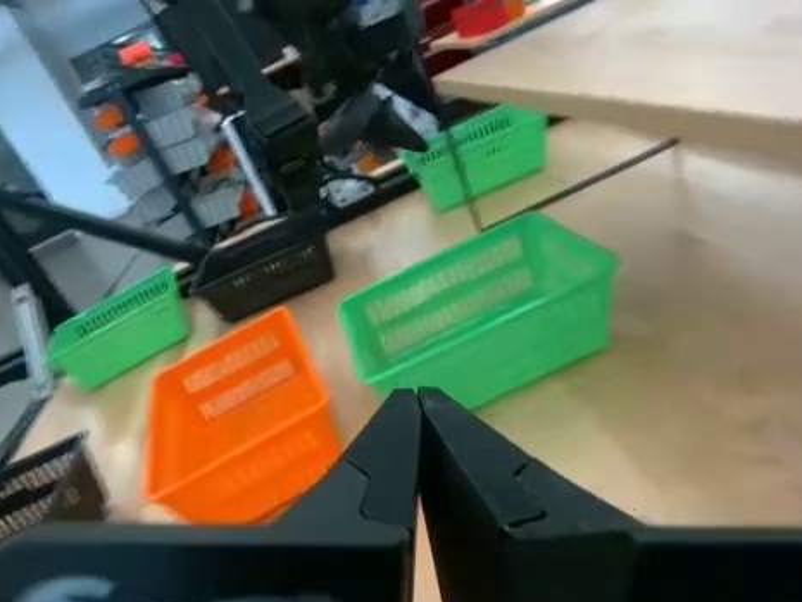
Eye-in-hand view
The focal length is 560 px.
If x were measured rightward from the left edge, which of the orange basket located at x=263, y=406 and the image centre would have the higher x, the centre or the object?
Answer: The centre
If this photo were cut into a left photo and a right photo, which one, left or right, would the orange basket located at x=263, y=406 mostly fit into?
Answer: Left
